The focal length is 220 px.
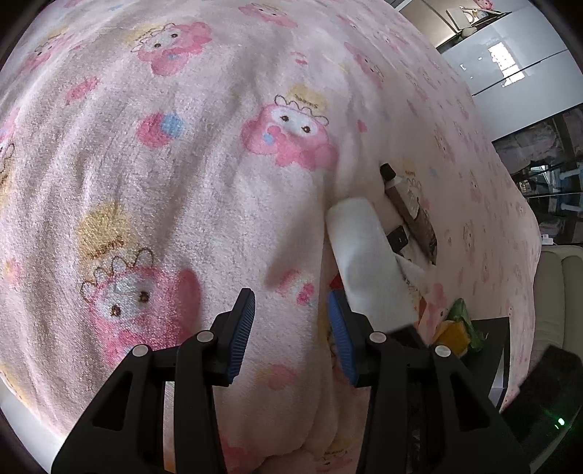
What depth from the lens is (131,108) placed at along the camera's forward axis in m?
0.106

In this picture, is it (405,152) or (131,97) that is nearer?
(131,97)

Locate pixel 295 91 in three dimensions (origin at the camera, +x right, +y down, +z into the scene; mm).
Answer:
(5, -132, 174)

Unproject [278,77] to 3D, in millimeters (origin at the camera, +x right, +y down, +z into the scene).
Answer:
(-11, -147, 168)

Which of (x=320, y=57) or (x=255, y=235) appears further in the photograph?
(x=320, y=57)

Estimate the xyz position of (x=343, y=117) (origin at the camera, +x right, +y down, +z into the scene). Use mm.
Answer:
(52, -116, 192)

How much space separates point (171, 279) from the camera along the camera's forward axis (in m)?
0.117

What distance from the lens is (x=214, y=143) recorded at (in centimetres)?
13.7

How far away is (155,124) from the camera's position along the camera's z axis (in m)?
0.115

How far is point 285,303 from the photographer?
138mm

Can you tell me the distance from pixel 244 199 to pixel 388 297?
11.0cm

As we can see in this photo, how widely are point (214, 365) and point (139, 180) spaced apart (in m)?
0.110

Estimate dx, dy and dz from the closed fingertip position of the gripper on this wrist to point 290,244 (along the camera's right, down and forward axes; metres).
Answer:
(0.001, -0.030, 0.016)

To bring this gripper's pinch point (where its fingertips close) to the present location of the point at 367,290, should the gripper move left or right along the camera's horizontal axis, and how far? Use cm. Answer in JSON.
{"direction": "right", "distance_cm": 4.7}

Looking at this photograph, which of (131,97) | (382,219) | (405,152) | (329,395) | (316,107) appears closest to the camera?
(131,97)

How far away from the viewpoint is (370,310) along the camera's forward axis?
12.2 centimetres

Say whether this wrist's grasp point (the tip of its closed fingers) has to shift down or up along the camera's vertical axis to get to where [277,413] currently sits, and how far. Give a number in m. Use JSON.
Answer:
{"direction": "down", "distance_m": 0.090}

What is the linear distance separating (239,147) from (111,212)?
9.6cm

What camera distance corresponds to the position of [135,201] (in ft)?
0.353

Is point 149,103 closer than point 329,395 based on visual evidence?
Yes

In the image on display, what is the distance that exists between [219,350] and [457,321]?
32.2 cm

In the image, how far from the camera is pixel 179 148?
0.124 m

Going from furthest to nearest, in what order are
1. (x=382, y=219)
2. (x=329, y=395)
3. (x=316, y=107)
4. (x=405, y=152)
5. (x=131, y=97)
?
(x=405, y=152), (x=382, y=219), (x=316, y=107), (x=329, y=395), (x=131, y=97)

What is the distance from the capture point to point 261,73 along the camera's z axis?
16.0 centimetres

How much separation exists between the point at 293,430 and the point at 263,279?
0.416ft

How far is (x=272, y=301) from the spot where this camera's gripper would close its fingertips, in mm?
13

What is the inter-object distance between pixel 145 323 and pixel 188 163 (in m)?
0.101
